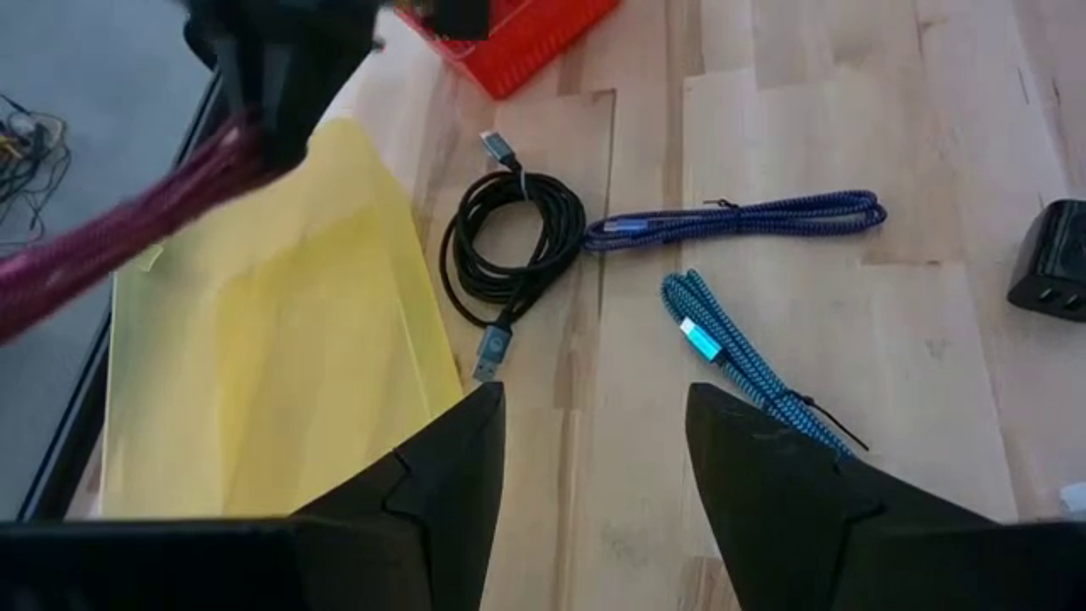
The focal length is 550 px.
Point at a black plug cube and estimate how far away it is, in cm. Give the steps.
Position in the image: (1049, 272)
Edges: (1046, 209), (1046, 313)
Apparent span = 313 - 209 = 104 px
True span: about 4.4 cm
Distance from the camera = focal length * true span / apparent span = 550 * 4.4 / 104 = 23.3 cm
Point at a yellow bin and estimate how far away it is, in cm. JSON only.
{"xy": [284, 370], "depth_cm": 36.1}
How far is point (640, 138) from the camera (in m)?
0.345
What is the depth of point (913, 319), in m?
0.254
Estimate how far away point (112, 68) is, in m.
2.587
